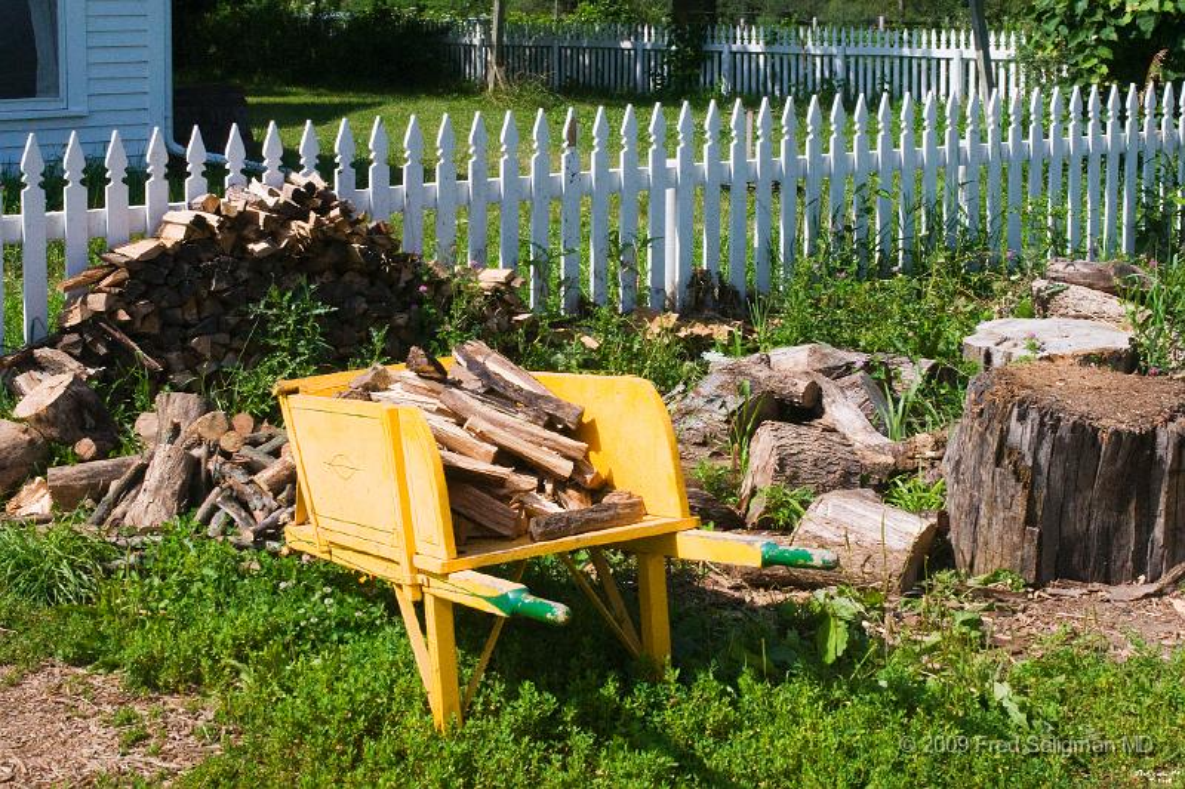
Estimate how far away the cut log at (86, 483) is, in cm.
580.5
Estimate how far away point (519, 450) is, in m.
4.570
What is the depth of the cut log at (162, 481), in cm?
561.7
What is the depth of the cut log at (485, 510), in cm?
435.9
